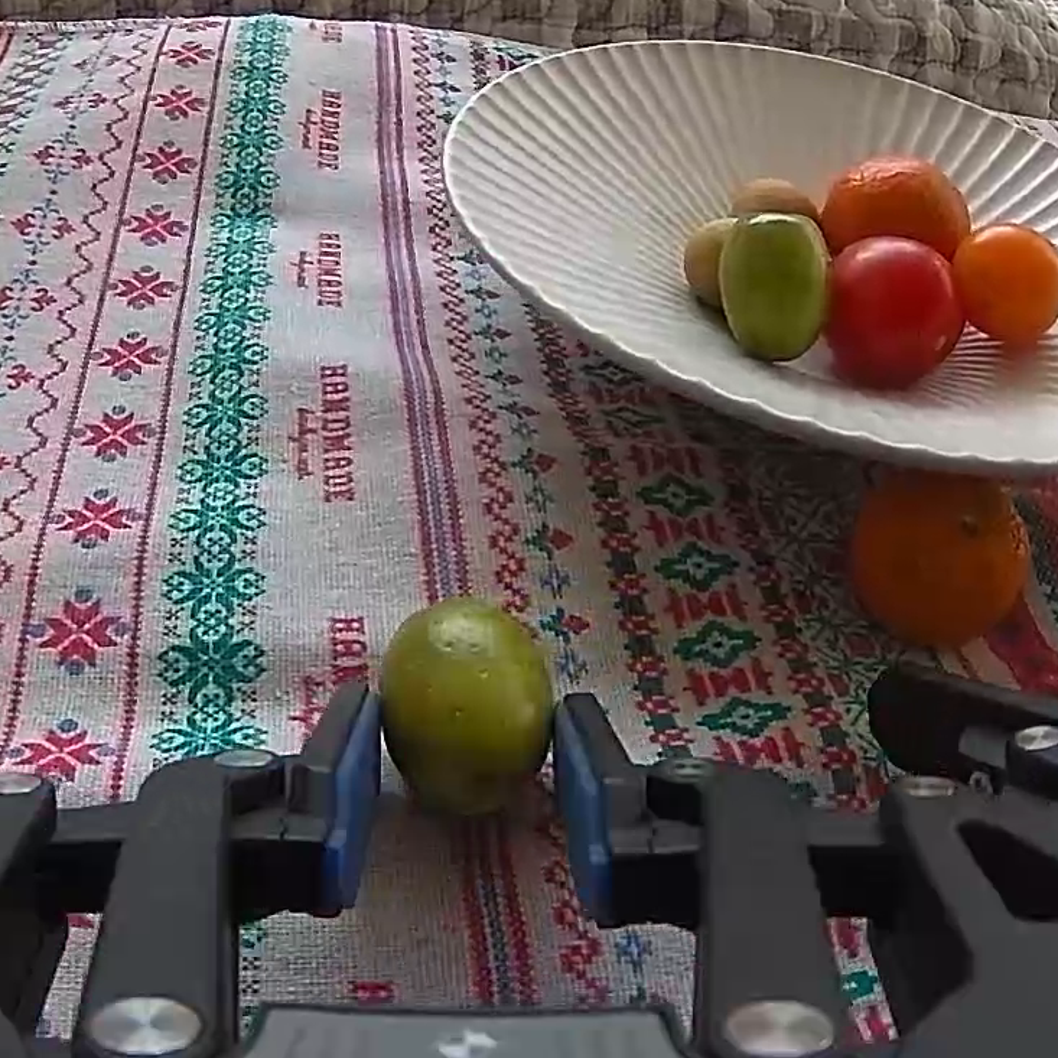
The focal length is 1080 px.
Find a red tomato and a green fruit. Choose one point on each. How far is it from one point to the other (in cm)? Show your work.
Red tomato: at (894, 309), depth ~ 23.8 cm
Green fruit: at (468, 687), depth ~ 14.9 cm
Difference across the image ~ 12.2 cm
Depth difference = 23.8 - 14.9 = 8.9 cm
Total distance = sqrt(difference across the image**2 + depth difference**2) = sqrt(12.2**2 + 8.9**2) = 15.1 cm
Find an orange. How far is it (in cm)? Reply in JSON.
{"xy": [941, 544], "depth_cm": 18.9}
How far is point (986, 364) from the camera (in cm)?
25.5
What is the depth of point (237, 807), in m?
0.103
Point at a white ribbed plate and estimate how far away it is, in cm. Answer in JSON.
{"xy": [588, 159], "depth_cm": 29.2}
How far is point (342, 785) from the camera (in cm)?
11.3
